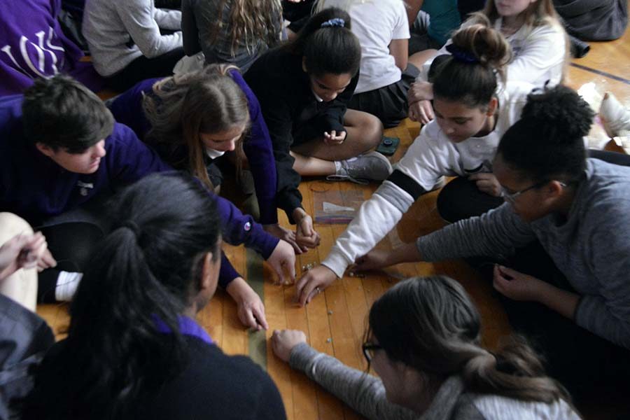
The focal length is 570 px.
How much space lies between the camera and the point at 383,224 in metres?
1.62

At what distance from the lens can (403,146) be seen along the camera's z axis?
2291 millimetres

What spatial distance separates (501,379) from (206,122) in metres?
0.95

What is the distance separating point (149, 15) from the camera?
2.31m

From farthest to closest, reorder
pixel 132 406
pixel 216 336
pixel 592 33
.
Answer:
pixel 592 33 → pixel 216 336 → pixel 132 406

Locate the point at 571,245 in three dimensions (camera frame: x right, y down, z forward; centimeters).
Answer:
(59, 8, 132)

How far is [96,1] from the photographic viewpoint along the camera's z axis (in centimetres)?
231

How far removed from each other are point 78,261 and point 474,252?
3.54 feet

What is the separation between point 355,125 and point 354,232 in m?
0.69

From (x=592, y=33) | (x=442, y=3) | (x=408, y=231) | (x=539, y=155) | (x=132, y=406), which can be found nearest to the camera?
(x=132, y=406)

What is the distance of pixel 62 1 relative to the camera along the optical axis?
2.54 metres

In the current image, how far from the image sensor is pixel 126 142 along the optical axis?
1483 millimetres

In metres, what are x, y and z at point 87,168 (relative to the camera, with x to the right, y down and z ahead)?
(-0.55, -0.10, 1.38)

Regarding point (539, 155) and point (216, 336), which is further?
point (216, 336)

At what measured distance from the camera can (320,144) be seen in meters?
2.10

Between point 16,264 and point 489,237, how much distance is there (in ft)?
3.76

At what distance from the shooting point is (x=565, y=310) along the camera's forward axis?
1339mm

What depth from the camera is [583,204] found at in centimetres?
123

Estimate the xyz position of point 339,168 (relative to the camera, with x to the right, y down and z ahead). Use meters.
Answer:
(0.09, -0.15, 2.09)

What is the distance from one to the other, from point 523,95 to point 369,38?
71 centimetres

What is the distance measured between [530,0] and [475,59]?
2.18 ft

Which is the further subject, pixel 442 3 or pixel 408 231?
pixel 442 3

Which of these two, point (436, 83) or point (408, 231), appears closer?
point (436, 83)
